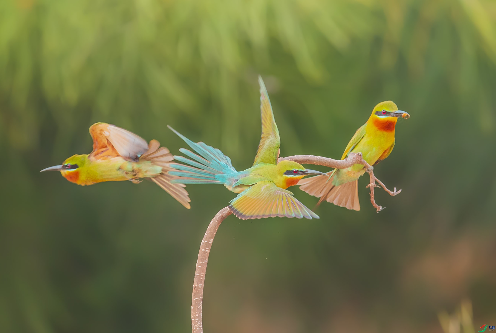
Q1. i need the depth for the bee-eater in mid-flight at [253, 179]
A1. 39.6 in

Q2. Give me the depth of the surface at [200, 152].
A2. 40.3 in

Q3. whether the surface at [331, 187] is farther from the viewer than the surface at [280, 171]
Write 1 for yes and 0 for no.
A3. 1

Q4. What's the distance from my viewpoint to the surface at [268, 190]?
A4. 38.1 in

Q5. What's the length of the vector from the surface at [200, 152] to the bee-eater in mid-flight at [253, 179]?
A5. 3.9 in

Q6. The surface at [268, 190] and the surface at [331, 187]: distance?
A6. 10.7 in

